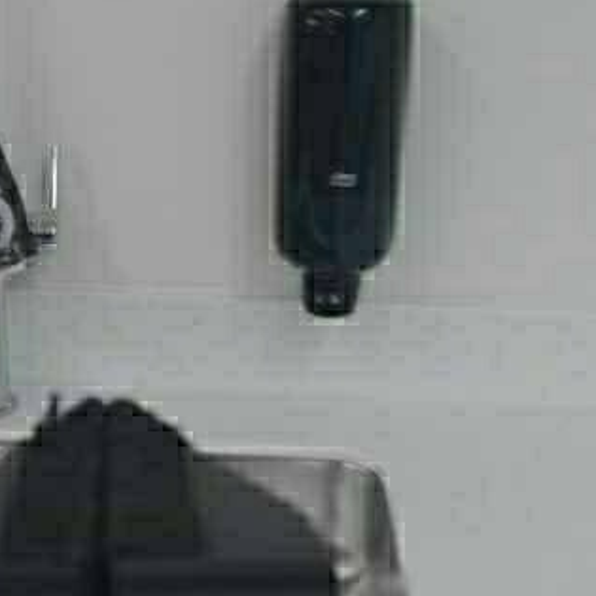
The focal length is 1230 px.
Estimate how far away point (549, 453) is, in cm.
111.0
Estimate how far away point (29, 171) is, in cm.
113.0
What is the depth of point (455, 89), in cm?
107.9
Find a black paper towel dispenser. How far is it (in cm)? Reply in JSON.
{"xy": [349, 46], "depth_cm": 98.8}
